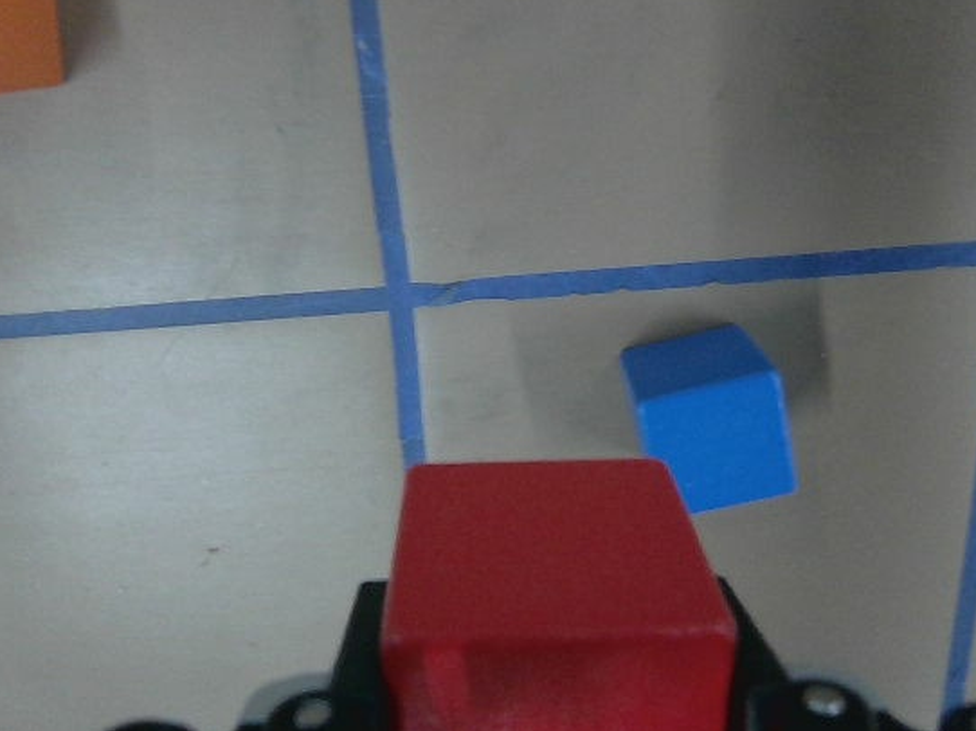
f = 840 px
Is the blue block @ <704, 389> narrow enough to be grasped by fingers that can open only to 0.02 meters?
No
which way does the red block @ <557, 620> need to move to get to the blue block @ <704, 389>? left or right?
Right
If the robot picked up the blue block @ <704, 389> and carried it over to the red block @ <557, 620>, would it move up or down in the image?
Down
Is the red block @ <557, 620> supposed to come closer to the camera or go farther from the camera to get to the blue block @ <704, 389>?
Farther
